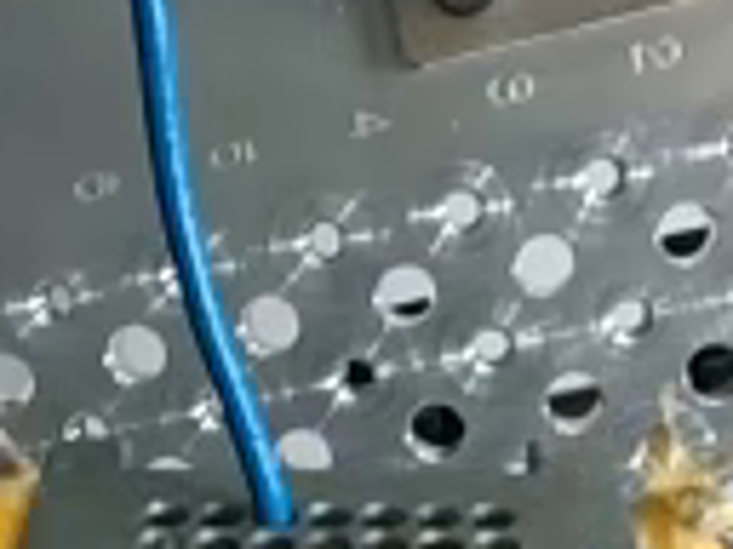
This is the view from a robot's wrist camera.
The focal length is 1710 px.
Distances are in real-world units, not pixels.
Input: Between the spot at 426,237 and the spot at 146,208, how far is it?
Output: 1.6 inches.
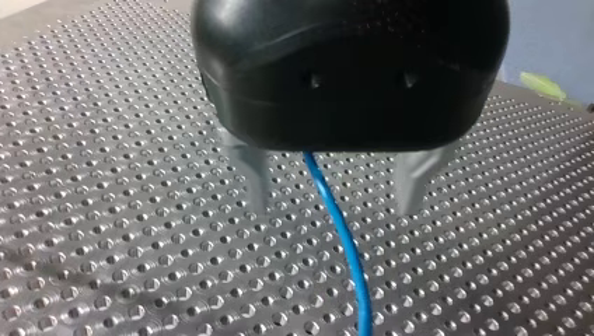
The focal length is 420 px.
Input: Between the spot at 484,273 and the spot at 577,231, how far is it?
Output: 5.4 inches.
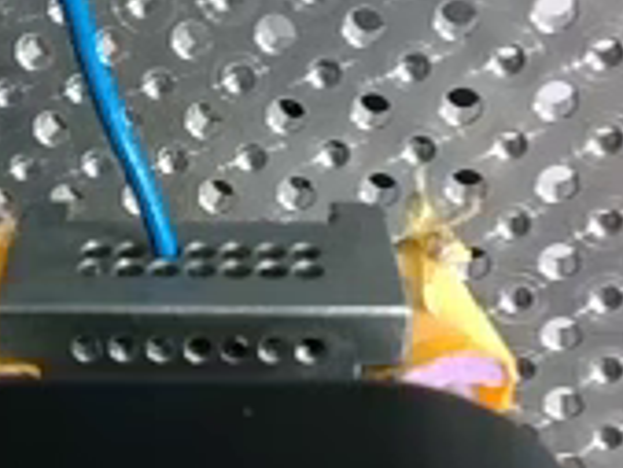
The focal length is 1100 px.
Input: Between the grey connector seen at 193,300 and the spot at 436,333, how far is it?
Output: 1.0 inches.
